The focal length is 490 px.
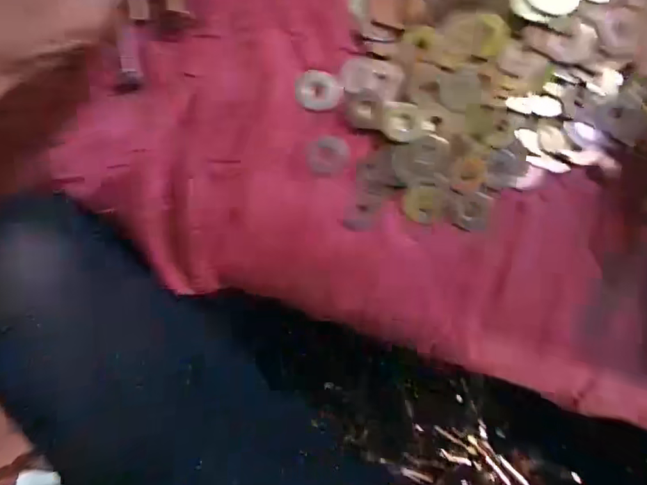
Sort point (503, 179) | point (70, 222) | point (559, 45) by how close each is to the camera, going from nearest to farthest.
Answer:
point (559, 45)
point (503, 179)
point (70, 222)

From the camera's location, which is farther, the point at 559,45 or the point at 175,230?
the point at 175,230

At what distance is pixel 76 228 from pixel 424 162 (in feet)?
0.81

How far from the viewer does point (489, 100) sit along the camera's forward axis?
0.959 ft

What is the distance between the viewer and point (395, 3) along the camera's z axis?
0.30 meters

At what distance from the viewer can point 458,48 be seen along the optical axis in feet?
0.96

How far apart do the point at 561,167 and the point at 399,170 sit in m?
0.10

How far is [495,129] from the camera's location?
297 mm

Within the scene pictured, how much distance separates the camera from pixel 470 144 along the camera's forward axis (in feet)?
0.99

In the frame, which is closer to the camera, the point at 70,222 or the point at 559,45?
the point at 559,45

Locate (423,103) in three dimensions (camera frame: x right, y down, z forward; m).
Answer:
(0.062, -0.085, 0.299)

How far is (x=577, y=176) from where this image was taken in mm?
305

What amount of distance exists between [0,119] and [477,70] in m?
0.28

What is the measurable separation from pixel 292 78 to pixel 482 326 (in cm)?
20.1

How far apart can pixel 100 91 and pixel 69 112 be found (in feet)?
0.07

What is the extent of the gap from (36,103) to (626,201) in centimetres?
36.8

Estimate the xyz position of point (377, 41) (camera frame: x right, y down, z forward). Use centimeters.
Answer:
(3.4, -12.5, 30.4)

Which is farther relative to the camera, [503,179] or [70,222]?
[70,222]

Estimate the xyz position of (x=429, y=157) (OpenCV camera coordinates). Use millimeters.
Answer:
(66, -53, 303)

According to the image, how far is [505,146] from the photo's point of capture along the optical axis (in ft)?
0.99

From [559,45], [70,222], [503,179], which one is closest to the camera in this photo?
[559,45]

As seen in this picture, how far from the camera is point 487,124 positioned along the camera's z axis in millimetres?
297

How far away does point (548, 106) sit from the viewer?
289 millimetres
